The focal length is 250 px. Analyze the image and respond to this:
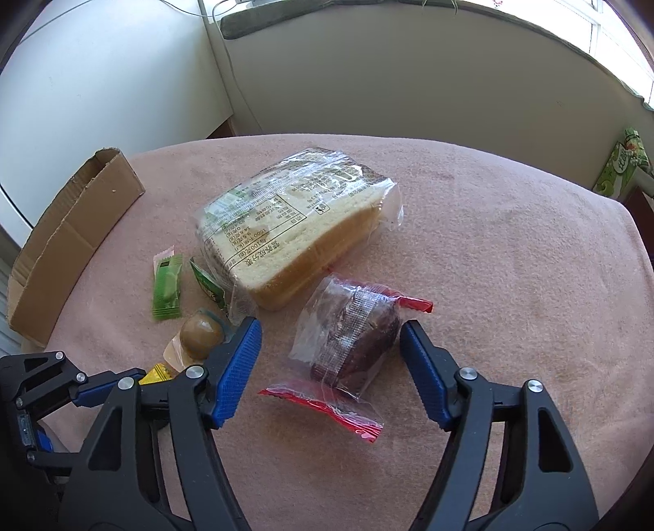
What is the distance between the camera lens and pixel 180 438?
43mm

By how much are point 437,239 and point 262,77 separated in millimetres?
631

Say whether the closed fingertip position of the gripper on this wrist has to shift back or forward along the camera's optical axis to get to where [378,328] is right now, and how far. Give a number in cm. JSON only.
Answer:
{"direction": "back", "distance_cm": 3.3}

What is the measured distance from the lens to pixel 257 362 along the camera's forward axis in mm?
123

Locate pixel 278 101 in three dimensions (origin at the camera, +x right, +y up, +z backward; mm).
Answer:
(-132, 414, -565)

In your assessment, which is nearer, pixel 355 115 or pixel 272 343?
pixel 272 343

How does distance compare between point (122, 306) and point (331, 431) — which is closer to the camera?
point (331, 431)

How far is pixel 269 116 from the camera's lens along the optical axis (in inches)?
23.89

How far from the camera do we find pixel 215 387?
2.63 inches

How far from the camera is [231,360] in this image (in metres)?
0.081

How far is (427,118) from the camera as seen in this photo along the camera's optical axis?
50.5 centimetres

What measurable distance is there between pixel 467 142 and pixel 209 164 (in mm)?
590

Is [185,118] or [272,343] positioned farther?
[185,118]

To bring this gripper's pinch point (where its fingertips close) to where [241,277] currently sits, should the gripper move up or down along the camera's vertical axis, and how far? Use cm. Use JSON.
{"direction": "up", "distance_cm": 2.7}

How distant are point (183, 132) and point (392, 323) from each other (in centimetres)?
64.8

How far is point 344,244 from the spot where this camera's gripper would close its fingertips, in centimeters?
4.6

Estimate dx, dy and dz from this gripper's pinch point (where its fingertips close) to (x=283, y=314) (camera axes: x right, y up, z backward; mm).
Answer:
(-26, 5, -8)

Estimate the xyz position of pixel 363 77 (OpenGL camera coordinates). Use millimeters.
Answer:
(81, 416, -467)

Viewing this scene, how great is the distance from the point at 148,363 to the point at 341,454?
0.131 m

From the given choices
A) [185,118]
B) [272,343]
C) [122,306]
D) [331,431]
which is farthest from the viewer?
[185,118]

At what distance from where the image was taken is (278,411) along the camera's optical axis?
10.7 centimetres

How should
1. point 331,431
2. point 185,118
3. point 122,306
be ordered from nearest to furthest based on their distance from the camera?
point 331,431
point 122,306
point 185,118

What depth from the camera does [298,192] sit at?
134 millimetres

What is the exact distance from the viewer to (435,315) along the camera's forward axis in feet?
0.406

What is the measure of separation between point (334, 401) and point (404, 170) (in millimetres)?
175

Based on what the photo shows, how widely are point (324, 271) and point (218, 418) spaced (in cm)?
10.0

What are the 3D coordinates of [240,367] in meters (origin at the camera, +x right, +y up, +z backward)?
(-0.034, -0.042, -0.087)
